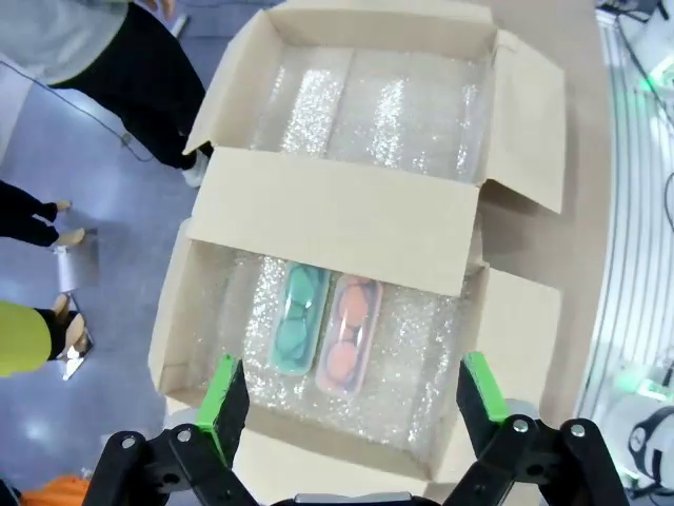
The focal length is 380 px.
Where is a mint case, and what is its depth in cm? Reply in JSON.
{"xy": [298, 318], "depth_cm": 50.5}
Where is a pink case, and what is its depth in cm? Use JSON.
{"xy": [352, 333], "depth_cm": 50.8}
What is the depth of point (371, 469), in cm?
38.0
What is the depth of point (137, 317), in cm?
161.0
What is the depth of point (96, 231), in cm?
174.1
